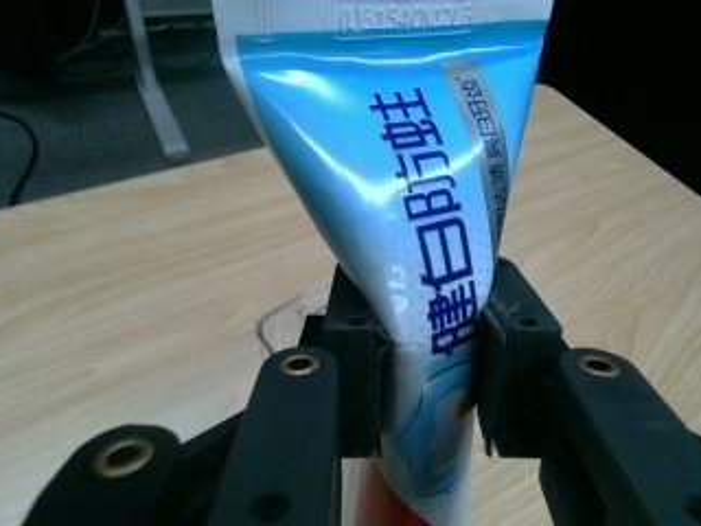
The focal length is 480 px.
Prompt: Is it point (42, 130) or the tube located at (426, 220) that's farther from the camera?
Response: Point (42, 130)

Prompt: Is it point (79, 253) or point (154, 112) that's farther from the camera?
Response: Point (154, 112)

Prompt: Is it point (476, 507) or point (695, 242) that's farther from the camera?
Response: Point (695, 242)

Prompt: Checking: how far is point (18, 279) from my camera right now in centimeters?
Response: 35.9 cm

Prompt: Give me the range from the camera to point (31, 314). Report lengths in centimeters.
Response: 34.3 cm

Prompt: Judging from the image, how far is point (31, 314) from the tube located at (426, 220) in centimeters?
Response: 35.5 cm

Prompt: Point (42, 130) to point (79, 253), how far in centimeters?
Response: 132.5 cm

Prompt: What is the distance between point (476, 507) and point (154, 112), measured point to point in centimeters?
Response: 151.5 cm

